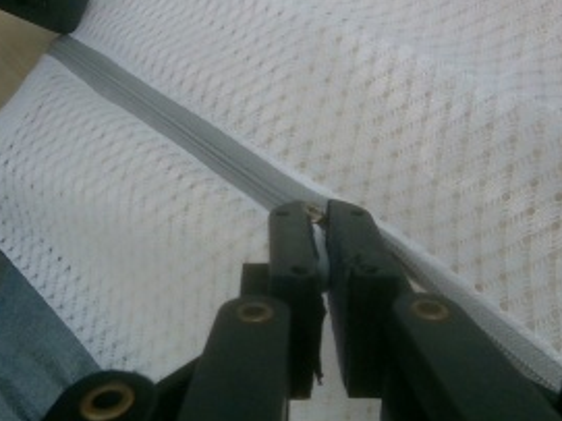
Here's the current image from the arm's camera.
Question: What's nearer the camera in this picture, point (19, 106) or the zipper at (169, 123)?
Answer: zipper at (169, 123)

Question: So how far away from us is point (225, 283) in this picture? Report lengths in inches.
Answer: 7

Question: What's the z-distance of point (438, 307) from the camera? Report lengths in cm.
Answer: 7

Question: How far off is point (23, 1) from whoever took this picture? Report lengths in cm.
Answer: 20

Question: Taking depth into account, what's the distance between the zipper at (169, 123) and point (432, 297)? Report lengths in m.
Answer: 0.15

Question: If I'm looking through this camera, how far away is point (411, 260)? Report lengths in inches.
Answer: 5

